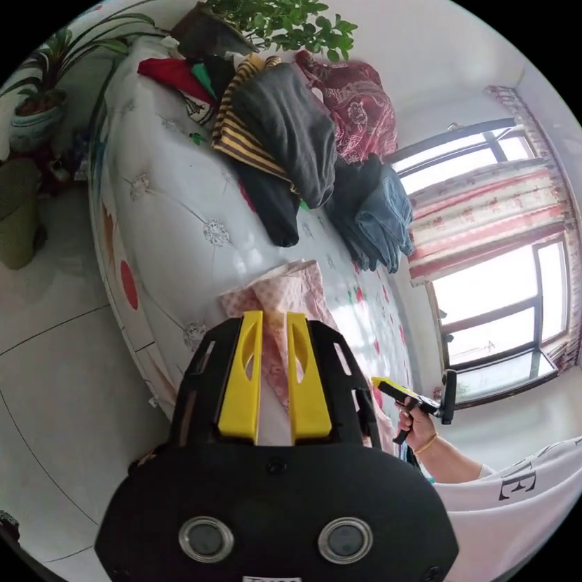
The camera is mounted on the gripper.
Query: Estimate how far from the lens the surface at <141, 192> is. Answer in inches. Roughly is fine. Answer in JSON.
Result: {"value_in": 7}
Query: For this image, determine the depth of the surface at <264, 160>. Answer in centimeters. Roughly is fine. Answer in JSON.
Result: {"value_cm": 28}
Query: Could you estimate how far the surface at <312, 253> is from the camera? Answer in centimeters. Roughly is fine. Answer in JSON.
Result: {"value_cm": 44}
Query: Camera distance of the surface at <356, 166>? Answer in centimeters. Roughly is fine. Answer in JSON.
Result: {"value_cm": 65}
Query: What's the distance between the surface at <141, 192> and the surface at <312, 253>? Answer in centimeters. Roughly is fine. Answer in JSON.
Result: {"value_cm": 34}
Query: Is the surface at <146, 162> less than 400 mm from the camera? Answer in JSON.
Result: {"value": true}
